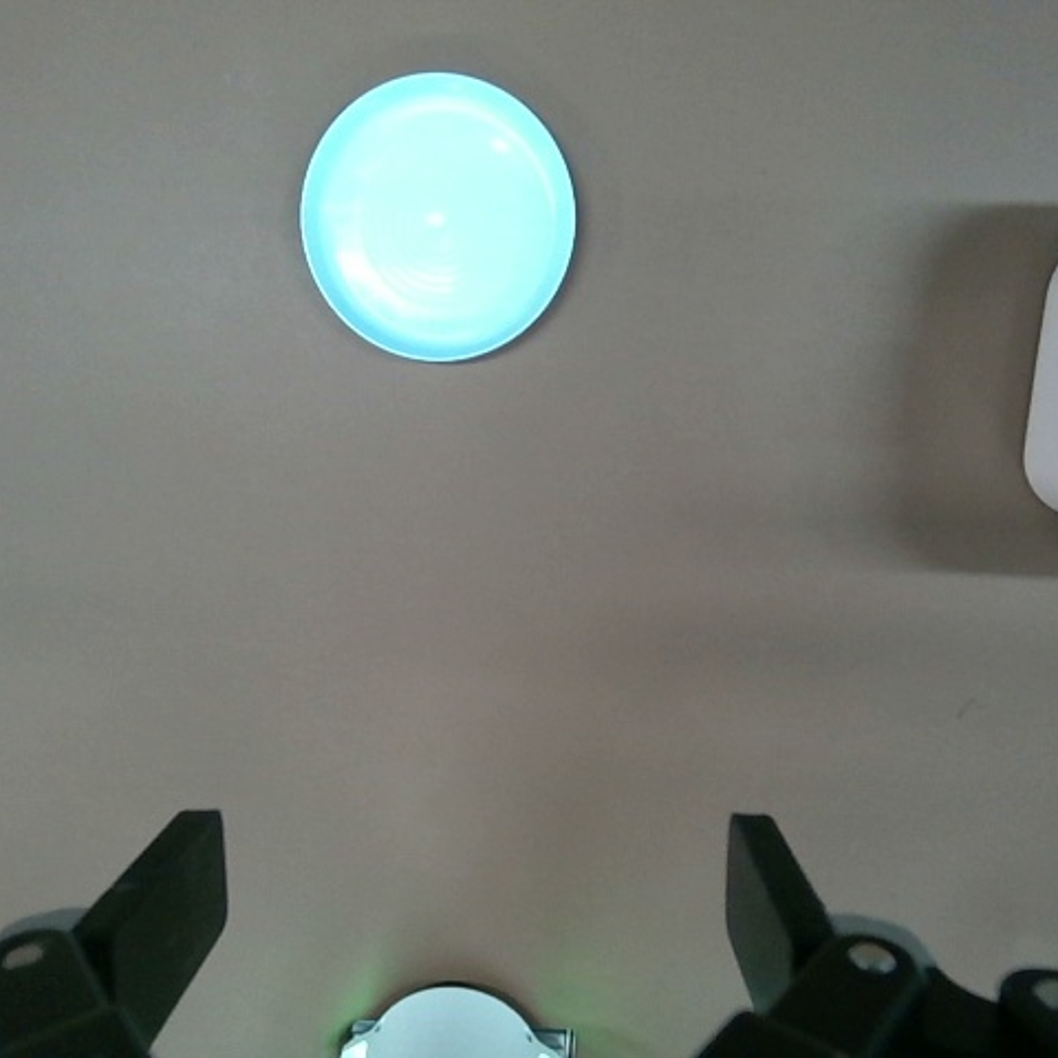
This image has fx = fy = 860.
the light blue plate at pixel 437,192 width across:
0.185 m
